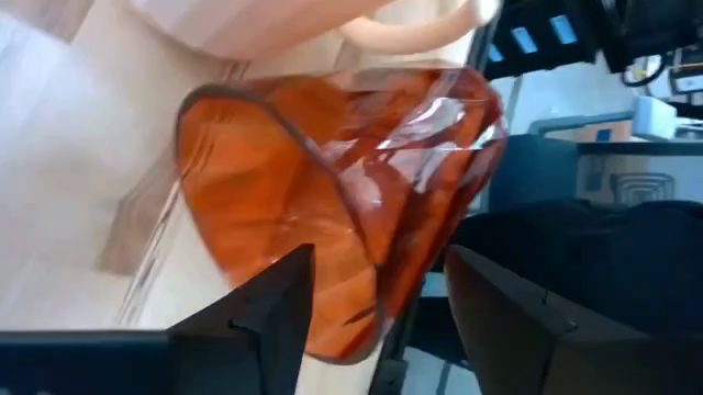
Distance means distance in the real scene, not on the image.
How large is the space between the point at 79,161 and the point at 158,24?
55 mm

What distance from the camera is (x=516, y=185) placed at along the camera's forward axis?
1056 millimetres

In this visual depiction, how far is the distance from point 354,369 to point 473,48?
0.750 feet

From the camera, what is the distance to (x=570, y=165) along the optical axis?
120.3 cm

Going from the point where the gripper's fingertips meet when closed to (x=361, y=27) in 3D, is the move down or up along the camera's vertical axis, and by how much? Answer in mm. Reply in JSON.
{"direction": "up", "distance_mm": 78}

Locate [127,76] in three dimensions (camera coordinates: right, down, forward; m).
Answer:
(-0.078, -0.043, 0.121)

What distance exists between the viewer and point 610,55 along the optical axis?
42.5 cm

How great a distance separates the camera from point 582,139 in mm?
1240

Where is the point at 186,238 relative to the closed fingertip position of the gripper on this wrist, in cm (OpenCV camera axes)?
(-7.5, -0.4, 2.8)

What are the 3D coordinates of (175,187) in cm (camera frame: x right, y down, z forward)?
(-6.7, -0.5, 13.3)

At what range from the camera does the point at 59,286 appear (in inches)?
4.46

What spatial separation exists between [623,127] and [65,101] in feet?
4.434

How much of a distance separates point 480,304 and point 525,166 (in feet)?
3.642

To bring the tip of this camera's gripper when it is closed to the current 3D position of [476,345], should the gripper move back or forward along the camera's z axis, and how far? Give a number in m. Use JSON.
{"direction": "back", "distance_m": 0.025}

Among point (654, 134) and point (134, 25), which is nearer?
point (134, 25)

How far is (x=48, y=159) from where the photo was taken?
10.9cm

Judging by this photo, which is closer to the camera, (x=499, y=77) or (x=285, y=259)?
(x=285, y=259)

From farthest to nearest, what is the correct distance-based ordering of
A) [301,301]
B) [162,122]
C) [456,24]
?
[162,122], [456,24], [301,301]

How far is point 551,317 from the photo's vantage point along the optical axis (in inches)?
2.51

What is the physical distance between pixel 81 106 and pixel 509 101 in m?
2.310

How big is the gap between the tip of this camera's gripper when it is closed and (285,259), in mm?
33

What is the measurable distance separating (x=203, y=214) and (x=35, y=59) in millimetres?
68

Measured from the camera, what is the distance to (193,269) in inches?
5.50

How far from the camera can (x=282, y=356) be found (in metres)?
0.071

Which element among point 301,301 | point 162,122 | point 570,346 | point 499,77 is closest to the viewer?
point 570,346

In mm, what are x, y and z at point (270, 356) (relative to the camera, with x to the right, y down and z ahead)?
(-15, 28, 63)

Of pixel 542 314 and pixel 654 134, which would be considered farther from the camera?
pixel 654 134
